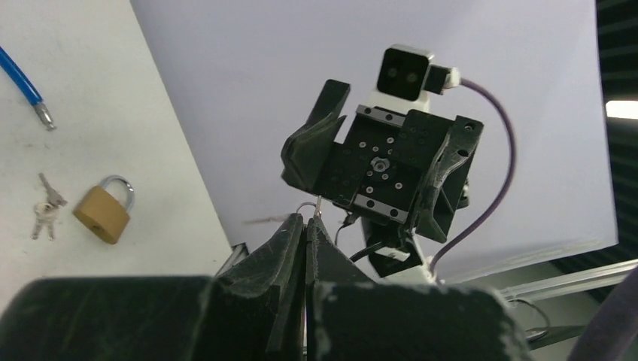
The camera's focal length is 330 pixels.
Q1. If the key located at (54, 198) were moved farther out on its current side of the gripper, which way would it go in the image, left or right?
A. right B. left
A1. B

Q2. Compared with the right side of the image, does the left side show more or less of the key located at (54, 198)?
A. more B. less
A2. A

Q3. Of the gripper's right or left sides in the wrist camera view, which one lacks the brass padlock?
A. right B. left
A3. A

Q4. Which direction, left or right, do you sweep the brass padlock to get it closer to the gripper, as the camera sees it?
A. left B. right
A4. B

